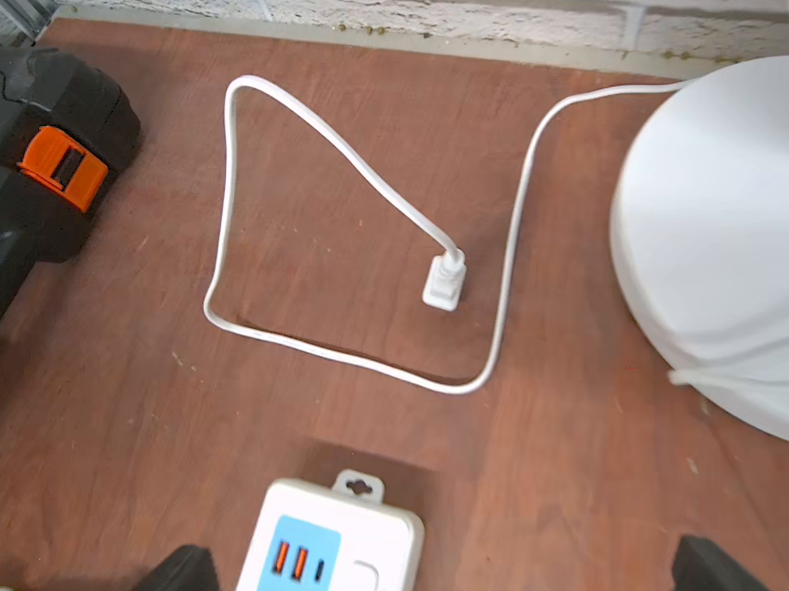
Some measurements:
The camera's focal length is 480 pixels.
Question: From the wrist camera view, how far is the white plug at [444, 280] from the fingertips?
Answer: 18.1 centimetres.

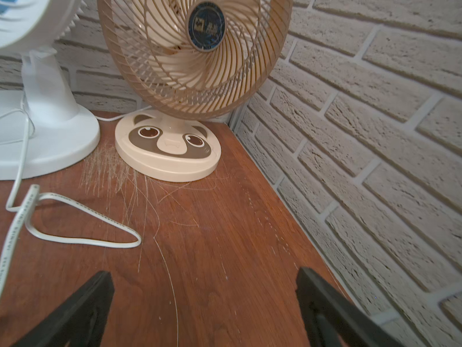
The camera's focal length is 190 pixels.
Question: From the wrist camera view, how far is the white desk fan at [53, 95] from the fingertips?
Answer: 35.4 centimetres.

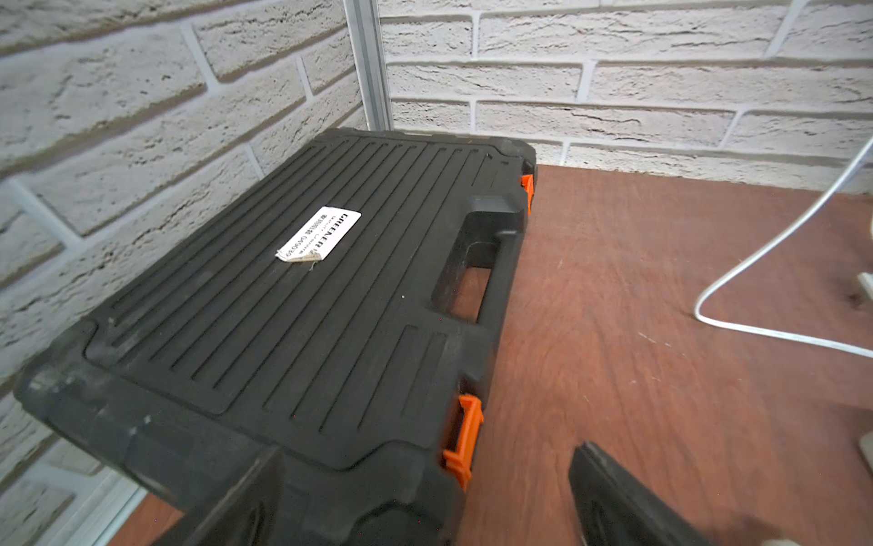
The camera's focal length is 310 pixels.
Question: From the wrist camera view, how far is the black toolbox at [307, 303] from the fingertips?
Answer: 13.3 centimetres.

